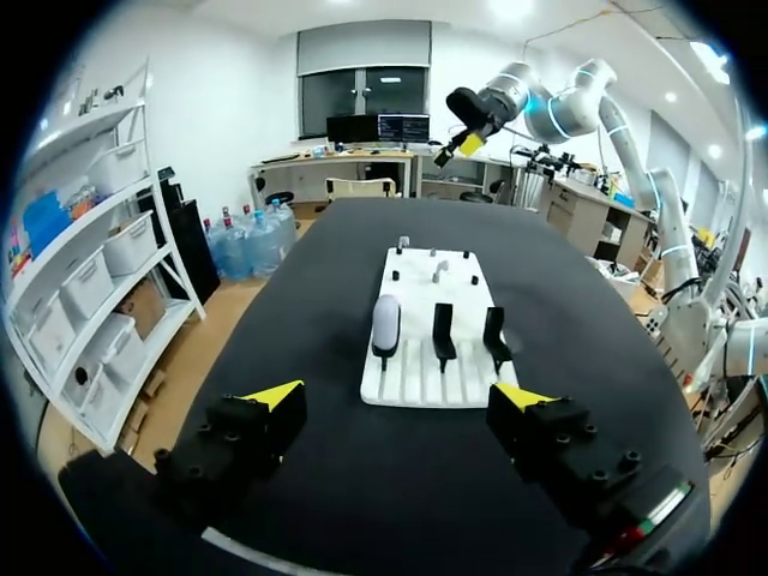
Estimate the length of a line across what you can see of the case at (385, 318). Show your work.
Real size ≈ 6.1 cm
Edges: (385, 294), (385, 358)
Size in pixels = 358 - 294 = 64 px
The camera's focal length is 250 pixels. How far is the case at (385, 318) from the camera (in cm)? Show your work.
Distance = focal length × real size / size in pixels = 250 × 6.1 / 64 = 23.8 cm
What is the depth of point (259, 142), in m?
2.115
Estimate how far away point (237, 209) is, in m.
2.023
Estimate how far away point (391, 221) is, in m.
0.592
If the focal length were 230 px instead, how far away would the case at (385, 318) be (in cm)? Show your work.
Distance = focal length × real size / size in pixels = 230 × 6.1 / 64 = 21.9 cm
